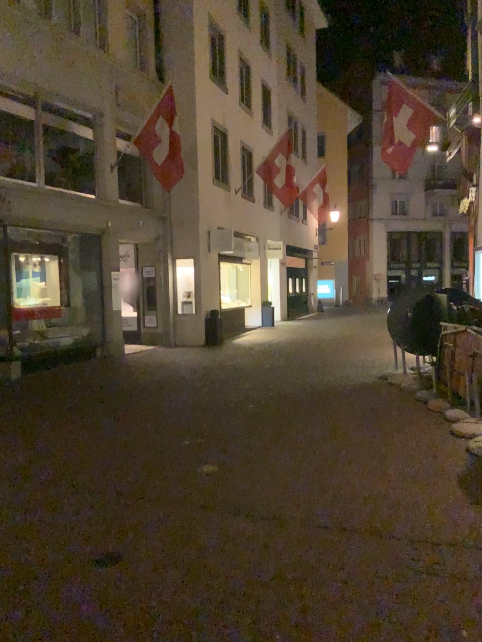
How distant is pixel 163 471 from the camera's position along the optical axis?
438 cm

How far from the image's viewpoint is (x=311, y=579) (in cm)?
266

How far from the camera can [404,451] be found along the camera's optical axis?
4.30 meters

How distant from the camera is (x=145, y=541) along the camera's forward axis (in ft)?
10.5

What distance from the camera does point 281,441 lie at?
4.85m

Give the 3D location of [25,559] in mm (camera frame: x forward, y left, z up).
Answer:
(3141, 1259, -1439)

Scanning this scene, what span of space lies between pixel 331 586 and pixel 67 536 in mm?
1718

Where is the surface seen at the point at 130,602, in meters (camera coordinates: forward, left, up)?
(2.63, 0.54, -1.41)

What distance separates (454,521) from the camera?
121 inches

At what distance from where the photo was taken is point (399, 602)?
2.41 m

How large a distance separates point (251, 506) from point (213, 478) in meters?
0.62

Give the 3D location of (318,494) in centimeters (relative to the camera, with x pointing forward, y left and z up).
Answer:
(364, -54, -122)

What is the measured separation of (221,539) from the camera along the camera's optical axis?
10.3 ft

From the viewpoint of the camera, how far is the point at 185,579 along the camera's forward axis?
2773mm
